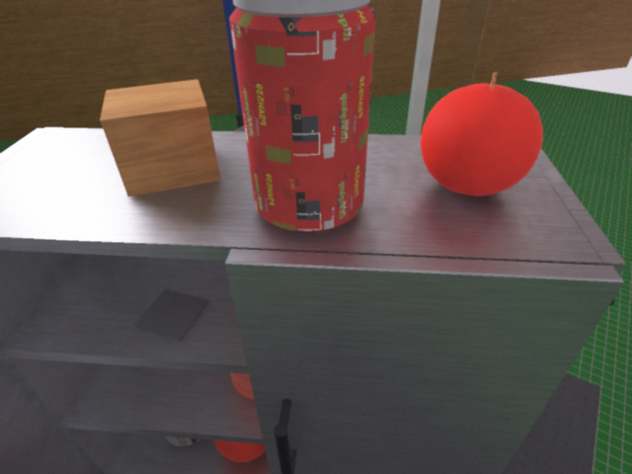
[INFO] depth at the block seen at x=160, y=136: 29.6 centimeters.
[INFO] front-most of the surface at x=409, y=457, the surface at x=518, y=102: The surface at x=518, y=102.
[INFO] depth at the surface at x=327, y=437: 38.9 centimeters.
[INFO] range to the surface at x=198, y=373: 49.9 centimeters.
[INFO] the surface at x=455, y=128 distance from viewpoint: 26.6 centimeters.
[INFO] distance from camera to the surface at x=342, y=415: 36.0 centimeters.
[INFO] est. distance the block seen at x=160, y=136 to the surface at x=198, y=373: 31.5 centimeters.
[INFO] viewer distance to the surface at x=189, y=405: 46.7 centimeters.
